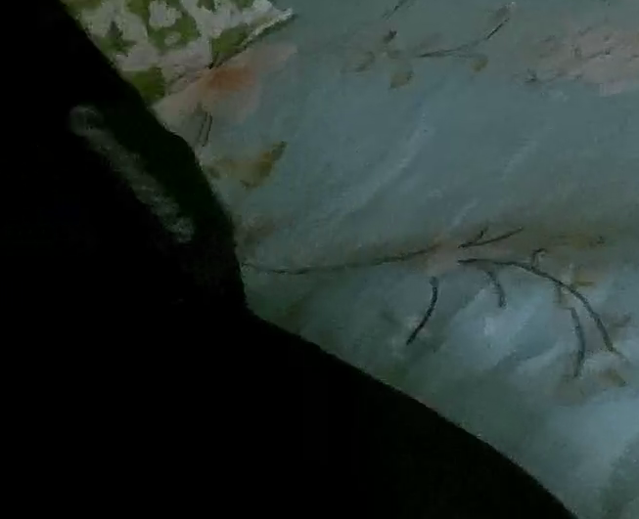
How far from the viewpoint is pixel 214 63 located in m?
0.41

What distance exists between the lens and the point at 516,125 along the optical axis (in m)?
0.29

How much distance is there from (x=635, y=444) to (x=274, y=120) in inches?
10.04

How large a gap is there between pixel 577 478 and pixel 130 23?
1.182 ft

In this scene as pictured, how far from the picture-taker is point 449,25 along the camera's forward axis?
0.37 meters

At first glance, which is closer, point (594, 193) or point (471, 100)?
point (594, 193)

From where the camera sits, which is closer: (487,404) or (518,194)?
(487,404)

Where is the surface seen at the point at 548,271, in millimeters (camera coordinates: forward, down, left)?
(225, 0, -89)

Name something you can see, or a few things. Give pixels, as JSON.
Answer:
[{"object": "pants", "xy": [390, 505]}]

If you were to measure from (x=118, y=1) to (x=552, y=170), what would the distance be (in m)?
0.28

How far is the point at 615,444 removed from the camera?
0.542 feet

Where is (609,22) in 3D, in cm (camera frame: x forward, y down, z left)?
(32.2, -15.3, -18.0)

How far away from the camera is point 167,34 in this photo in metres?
0.38

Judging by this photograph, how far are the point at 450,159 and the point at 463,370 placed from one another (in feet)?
0.42

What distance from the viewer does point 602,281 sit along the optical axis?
0.22 metres

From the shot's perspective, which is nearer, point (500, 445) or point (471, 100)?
point (500, 445)

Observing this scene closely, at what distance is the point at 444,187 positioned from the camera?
0.27m

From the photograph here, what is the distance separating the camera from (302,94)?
0.36 meters
